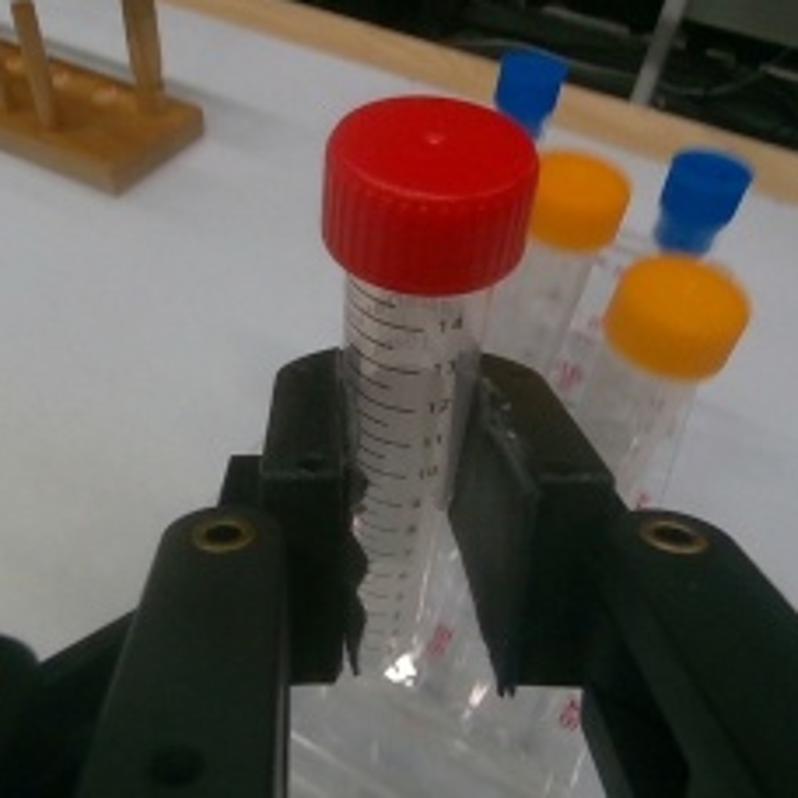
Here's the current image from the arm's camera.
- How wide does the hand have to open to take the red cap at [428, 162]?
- roughly 17 mm
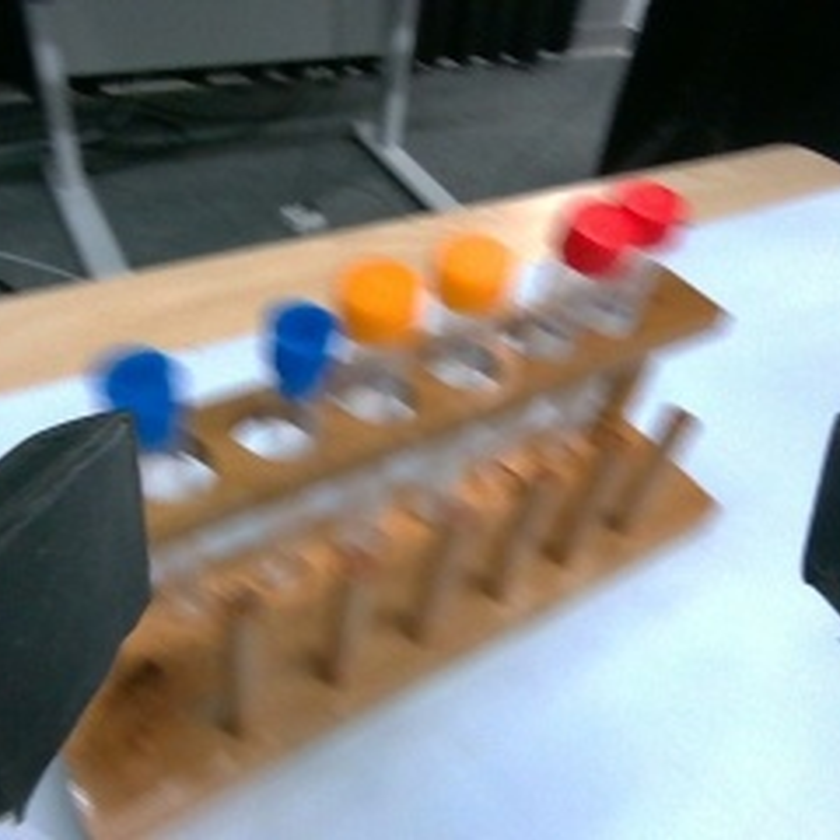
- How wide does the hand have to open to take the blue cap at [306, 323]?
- roughly 13 mm
